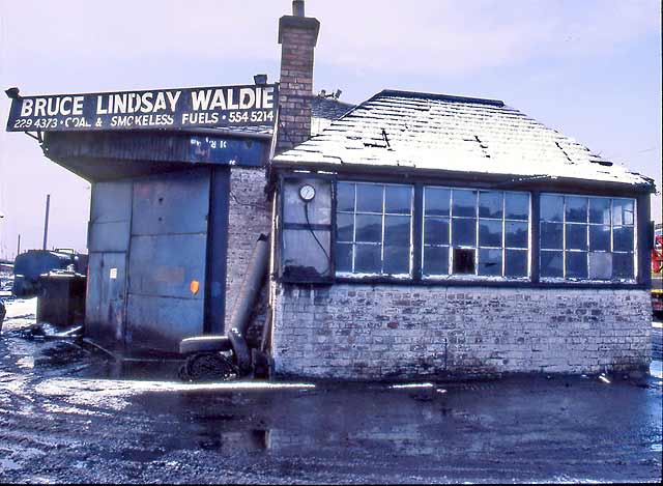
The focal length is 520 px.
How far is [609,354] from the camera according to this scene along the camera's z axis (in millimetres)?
10078

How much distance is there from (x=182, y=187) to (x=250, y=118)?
2.79 metres

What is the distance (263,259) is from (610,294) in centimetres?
733

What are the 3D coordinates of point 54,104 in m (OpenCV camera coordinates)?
(-6.98, -3.49, 13.12)

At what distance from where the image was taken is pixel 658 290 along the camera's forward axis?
75.9 feet

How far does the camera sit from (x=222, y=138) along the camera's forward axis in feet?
42.1

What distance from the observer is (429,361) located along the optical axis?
9414 mm

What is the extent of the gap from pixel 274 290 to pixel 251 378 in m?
1.66

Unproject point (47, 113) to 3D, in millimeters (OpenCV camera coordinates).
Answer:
(-7164, -3262, 13133)

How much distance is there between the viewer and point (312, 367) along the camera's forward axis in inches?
356

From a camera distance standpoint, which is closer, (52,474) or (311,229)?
(52,474)

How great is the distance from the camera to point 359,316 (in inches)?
364

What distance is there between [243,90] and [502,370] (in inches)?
329

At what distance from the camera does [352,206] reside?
376 inches

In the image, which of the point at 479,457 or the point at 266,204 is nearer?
the point at 479,457

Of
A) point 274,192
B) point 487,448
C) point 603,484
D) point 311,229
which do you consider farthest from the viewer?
point 274,192

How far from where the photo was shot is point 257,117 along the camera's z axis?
39.5 ft

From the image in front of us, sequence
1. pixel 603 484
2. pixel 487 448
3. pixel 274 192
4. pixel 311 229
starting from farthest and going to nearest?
pixel 274 192, pixel 311 229, pixel 487 448, pixel 603 484

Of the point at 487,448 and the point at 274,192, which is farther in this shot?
the point at 274,192

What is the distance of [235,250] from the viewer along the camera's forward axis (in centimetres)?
1277

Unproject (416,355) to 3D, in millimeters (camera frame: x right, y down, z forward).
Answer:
(1537, 2031, 9375)

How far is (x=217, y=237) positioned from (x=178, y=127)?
277cm

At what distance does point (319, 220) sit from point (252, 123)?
389cm
